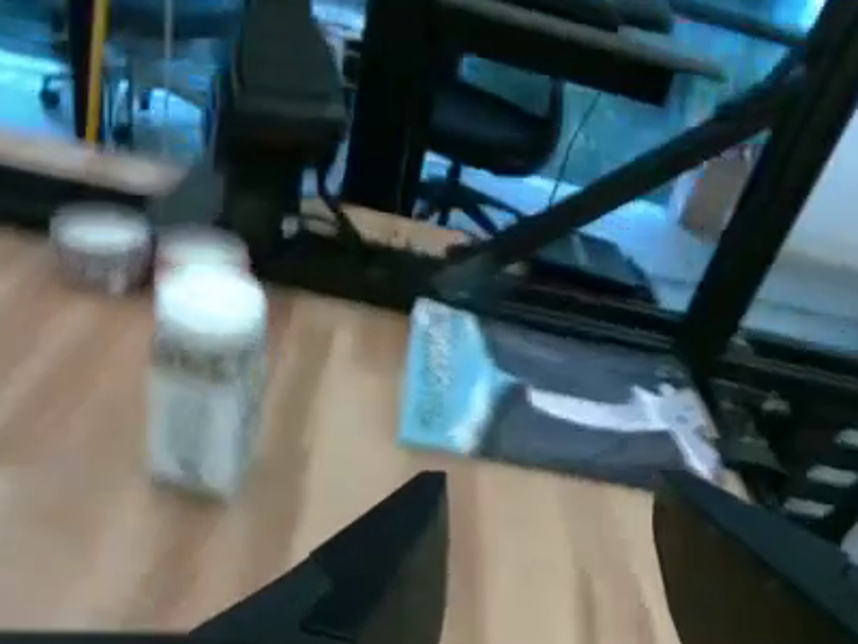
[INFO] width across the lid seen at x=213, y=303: 4.4 centimeters
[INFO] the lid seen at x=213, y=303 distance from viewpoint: 29.7 centimeters
